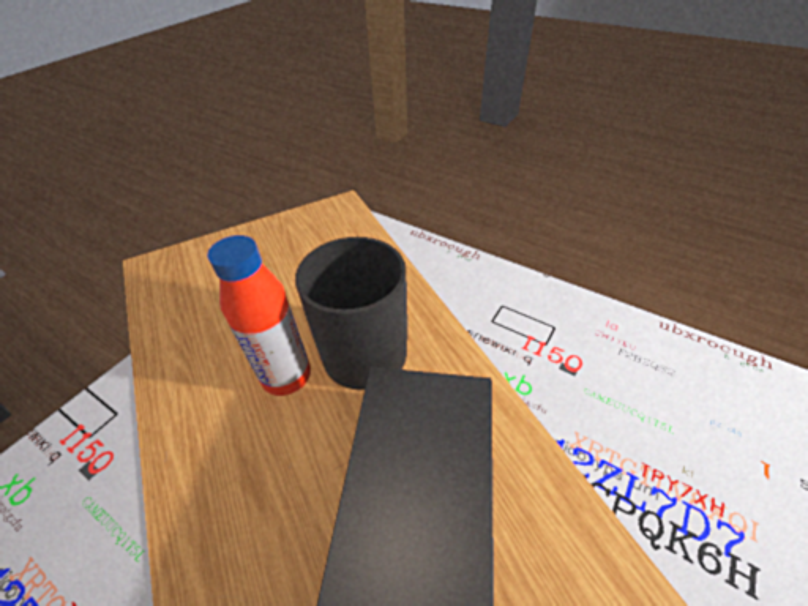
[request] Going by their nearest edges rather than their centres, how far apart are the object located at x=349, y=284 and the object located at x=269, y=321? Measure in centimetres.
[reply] About 0.8 cm.
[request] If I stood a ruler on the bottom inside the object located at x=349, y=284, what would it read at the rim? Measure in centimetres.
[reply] About 9.8 cm.
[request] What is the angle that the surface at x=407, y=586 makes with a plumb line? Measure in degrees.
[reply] About 90 deg.
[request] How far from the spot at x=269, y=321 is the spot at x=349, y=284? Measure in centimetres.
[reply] About 9.3 cm.
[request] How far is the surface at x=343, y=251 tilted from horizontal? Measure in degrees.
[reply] About 90 deg.
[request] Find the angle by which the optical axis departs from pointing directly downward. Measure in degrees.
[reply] About 43 deg.
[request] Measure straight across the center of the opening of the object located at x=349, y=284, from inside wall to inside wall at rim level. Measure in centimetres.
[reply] About 7.4 cm.
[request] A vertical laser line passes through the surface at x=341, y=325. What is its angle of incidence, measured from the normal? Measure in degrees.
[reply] About 90 deg.
